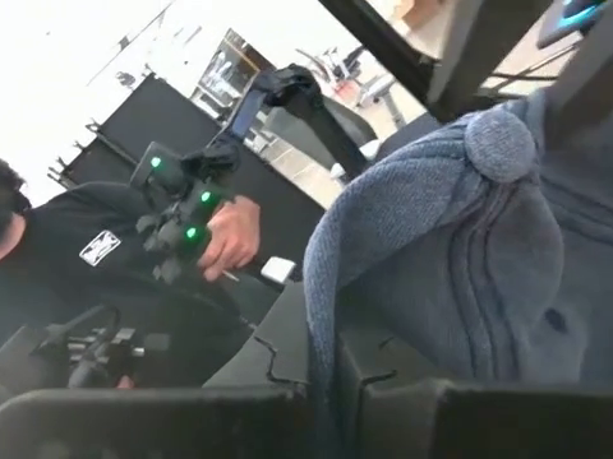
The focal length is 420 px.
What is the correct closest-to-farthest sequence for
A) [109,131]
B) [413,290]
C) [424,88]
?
[413,290], [424,88], [109,131]

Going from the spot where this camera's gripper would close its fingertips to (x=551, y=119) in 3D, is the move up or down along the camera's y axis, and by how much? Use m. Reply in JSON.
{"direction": "up", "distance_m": 0.049}

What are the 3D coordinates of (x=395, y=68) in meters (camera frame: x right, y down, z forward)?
(0.122, -0.225, 0.590)

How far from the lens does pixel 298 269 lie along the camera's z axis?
1.699m

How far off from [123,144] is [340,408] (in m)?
2.498

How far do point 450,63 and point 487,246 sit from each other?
65 mm

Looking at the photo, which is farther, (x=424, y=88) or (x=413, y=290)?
(x=424, y=88)

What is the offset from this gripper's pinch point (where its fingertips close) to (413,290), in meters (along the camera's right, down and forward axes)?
(0.027, -0.004, 0.001)

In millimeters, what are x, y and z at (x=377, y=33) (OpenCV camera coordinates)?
(93, -262, 565)

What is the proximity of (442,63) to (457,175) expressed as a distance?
61 mm

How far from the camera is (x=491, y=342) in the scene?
0.369 feet

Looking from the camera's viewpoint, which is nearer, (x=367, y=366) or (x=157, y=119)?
(x=367, y=366)

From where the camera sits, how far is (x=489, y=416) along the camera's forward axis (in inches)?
1.44

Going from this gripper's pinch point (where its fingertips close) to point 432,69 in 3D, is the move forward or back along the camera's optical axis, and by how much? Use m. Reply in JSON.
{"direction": "forward", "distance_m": 0.473}

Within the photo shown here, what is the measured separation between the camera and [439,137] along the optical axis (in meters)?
0.102

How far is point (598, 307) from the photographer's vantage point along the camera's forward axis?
0.424 ft

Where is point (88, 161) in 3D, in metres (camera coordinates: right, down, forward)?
(-1.205, -0.378, 2.191)

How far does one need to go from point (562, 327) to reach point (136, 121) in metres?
2.545

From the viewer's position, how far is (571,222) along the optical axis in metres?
0.130

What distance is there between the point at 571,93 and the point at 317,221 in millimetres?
2545

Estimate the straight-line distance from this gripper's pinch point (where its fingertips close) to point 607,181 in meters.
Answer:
0.097

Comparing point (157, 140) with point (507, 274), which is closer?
point (507, 274)

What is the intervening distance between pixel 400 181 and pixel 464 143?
0.059 feet

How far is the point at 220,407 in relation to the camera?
0.034 m

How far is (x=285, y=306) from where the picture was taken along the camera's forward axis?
0.089 meters

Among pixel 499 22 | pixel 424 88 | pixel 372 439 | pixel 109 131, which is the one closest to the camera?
pixel 372 439

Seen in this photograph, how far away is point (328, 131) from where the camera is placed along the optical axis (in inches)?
30.98
